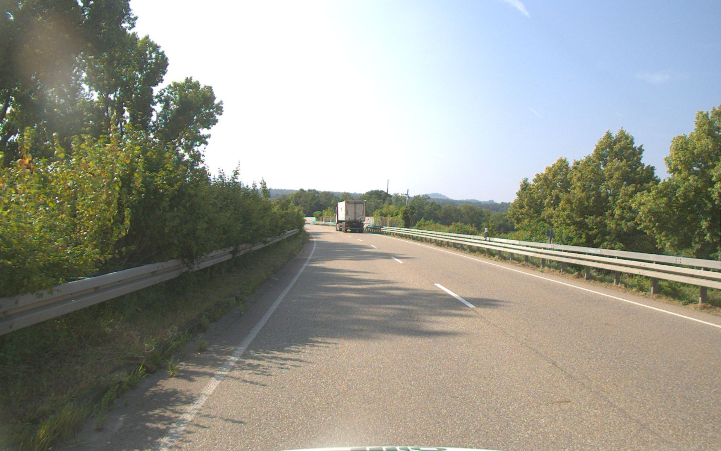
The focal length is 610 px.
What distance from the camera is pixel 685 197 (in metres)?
28.5

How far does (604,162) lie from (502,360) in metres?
39.2

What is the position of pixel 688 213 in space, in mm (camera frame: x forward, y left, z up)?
(29915, -15903, 381)

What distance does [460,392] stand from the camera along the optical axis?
555cm

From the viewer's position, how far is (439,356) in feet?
22.9

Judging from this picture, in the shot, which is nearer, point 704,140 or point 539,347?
point 539,347

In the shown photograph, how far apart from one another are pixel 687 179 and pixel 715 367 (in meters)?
27.3

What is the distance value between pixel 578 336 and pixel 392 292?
533cm

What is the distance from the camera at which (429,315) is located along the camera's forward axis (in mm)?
10082

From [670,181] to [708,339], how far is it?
23.4 metres

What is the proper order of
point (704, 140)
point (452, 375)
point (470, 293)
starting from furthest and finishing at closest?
point (704, 140) > point (470, 293) > point (452, 375)

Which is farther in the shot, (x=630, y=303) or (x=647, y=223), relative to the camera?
(x=647, y=223)

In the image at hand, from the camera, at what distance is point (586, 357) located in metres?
7.06

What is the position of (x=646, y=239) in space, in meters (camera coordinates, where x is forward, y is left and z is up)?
(40.70, -18.77, -1.13)

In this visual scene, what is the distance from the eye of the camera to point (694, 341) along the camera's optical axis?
27.1 ft

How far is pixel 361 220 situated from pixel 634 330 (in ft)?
211

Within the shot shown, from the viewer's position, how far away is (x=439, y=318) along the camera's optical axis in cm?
977

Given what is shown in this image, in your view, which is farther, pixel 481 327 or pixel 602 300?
pixel 602 300

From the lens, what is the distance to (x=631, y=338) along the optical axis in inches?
326

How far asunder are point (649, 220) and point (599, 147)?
15.6 meters

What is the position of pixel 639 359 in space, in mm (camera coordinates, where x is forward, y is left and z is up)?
(6991, -3147, -1511)

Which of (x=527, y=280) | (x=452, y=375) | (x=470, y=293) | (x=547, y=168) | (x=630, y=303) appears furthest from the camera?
(x=547, y=168)

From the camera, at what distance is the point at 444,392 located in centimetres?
546
